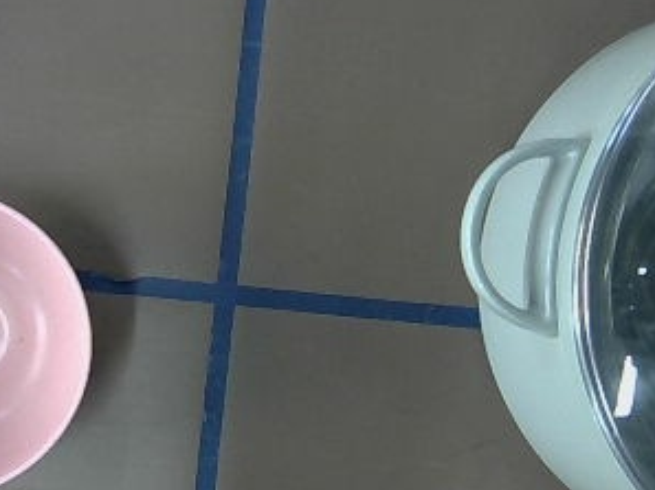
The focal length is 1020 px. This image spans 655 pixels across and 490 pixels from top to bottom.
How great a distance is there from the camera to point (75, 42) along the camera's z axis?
48.3 cm

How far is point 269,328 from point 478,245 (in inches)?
5.57

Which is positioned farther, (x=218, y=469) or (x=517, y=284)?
(x=218, y=469)

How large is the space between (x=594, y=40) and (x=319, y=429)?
0.754 ft

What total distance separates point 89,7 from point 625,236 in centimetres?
26.6

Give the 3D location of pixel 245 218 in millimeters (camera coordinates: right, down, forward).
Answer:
(-40, -13, 492)

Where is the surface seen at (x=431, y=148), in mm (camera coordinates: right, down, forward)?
(49, -46, 503)

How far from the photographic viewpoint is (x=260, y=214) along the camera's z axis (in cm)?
49.3

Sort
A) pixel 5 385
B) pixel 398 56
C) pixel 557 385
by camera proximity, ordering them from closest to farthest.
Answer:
1. pixel 557 385
2. pixel 5 385
3. pixel 398 56

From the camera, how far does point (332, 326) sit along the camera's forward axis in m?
0.496

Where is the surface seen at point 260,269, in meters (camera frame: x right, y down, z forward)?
(-0.033, 0.012, 0.492)

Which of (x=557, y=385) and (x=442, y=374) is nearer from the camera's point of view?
(x=557, y=385)

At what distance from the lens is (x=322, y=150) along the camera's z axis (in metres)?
0.497

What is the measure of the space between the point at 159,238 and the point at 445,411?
16.2 centimetres

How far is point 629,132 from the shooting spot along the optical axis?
0.376 meters

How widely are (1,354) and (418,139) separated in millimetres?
226

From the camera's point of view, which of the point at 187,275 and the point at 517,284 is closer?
the point at 517,284

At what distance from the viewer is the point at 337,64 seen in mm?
498

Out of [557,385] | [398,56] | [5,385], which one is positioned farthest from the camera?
[398,56]

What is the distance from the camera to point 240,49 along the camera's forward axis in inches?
19.40

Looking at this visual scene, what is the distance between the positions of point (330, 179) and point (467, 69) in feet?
0.276

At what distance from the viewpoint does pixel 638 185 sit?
46.1 cm

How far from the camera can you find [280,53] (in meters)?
0.495
